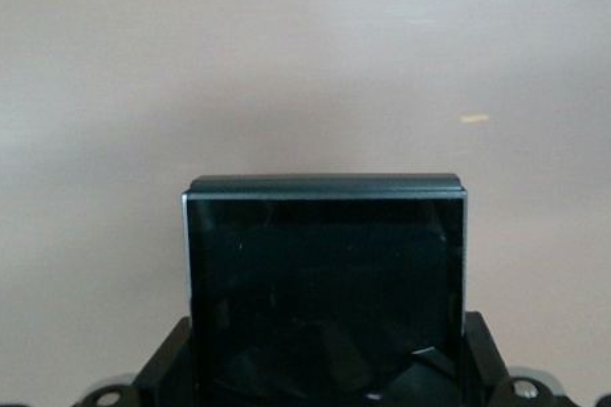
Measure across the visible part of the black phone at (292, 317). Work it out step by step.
Actual size ≈ 7.4 cm
Endpoints: (191, 317), (463, 317)
Size in the image = 463 - 191 = 272 px
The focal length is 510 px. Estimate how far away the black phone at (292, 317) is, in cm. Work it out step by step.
Depth = focal length × actual size / size in the image = 510 × 7.4 / 272 = 13.9 cm
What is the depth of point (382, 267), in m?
0.136
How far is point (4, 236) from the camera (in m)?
0.292
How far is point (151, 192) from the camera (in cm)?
29.1
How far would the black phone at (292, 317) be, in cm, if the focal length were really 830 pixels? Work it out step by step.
Depth = focal length × actual size / size in the image = 830 × 7.4 / 272 = 22.6 cm
